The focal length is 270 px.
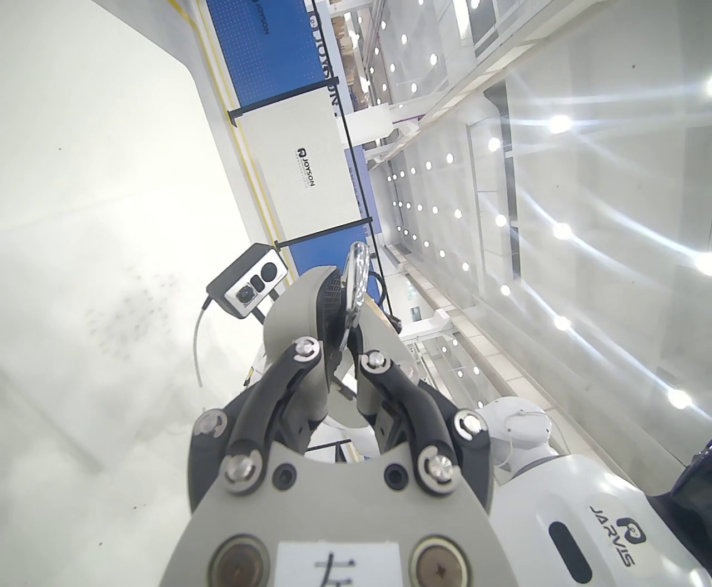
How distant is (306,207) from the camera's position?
298.1cm

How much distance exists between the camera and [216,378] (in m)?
0.407

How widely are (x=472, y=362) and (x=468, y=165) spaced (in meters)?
5.609

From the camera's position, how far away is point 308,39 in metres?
2.360

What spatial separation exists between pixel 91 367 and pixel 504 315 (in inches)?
335.53

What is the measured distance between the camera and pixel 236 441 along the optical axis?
6.6 cm

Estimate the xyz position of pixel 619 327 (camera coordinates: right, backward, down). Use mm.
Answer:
(5194, -4729, 644)

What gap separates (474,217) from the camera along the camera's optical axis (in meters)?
7.298

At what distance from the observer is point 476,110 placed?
6.398 meters

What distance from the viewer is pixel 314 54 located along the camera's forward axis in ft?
7.908

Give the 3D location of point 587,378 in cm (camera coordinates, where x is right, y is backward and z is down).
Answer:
(534.4, -559.4, 189.7)

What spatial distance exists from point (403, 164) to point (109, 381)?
32.511 ft

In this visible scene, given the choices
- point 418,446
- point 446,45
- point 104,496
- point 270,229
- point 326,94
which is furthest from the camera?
point 446,45

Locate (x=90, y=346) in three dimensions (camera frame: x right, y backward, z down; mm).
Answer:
(-228, -224, 47)

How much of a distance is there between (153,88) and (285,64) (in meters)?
2.786

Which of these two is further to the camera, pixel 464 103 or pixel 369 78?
pixel 369 78

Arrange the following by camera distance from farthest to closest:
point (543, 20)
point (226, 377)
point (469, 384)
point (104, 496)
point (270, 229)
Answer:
point (469, 384) > point (543, 20) > point (270, 229) > point (226, 377) > point (104, 496)

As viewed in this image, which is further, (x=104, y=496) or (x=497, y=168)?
(x=497, y=168)

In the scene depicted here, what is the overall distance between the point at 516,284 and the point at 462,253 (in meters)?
1.850

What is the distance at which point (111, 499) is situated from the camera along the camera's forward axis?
0.210 m

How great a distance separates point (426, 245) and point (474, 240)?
82.97 inches

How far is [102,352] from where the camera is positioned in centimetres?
23.4
